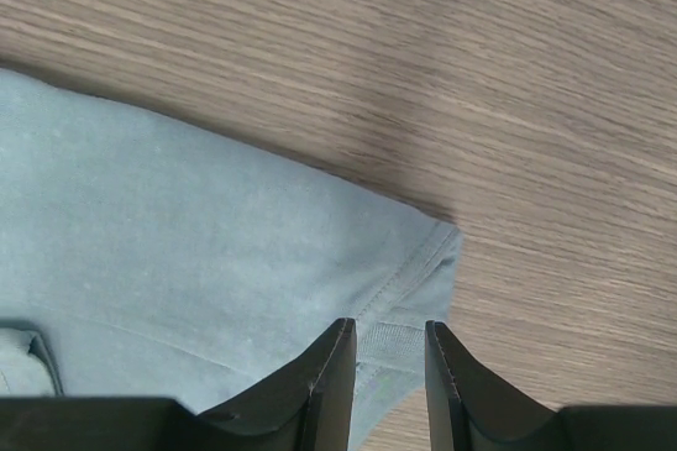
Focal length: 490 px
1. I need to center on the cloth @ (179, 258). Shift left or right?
For the cloth @ (179, 258), it's left.
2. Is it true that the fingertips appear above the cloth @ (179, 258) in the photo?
No.
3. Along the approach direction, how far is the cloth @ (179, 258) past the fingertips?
Roughly 4.5 centimetres ahead of the tips.
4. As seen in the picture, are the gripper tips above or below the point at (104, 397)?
The gripper tips appear above the point at (104, 397) in the picture.
